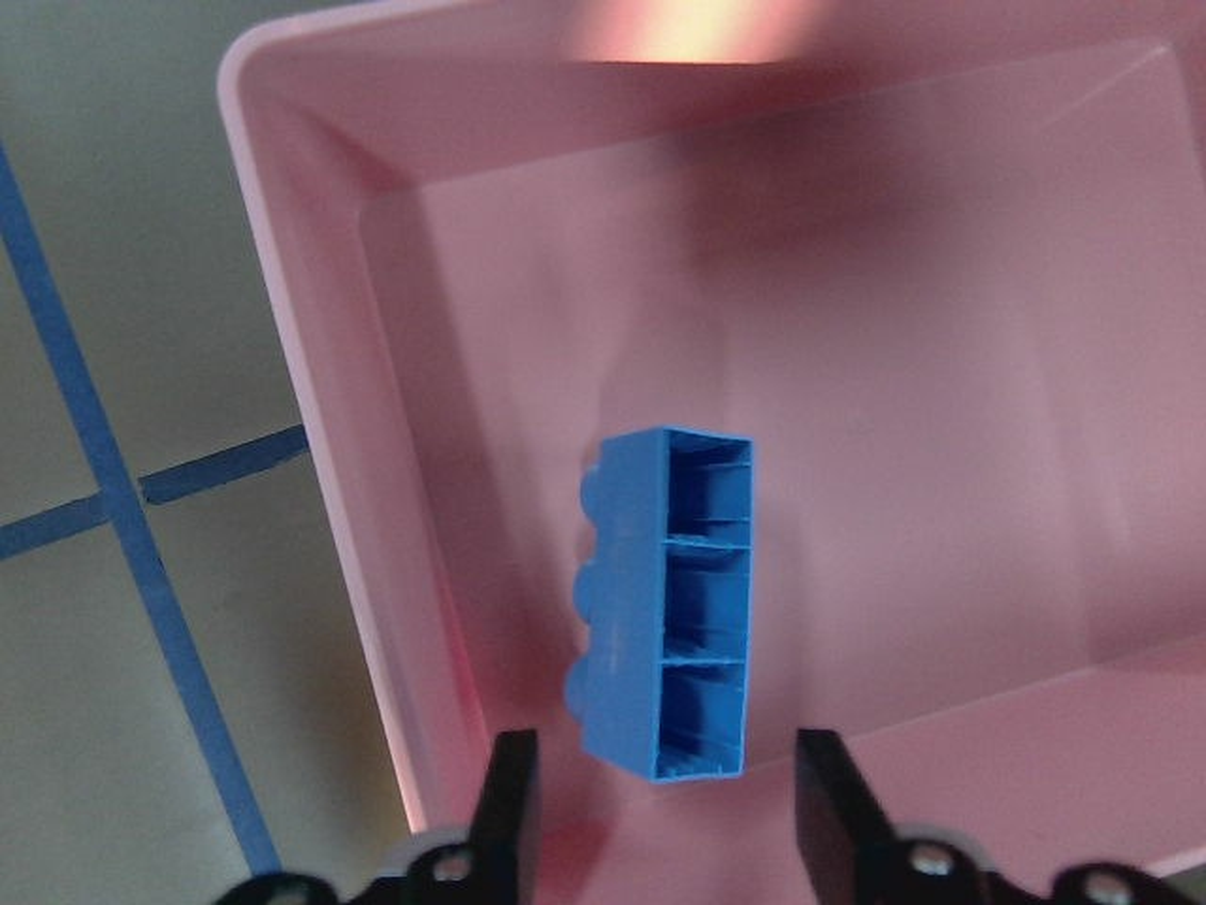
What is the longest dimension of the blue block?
About 98mm.
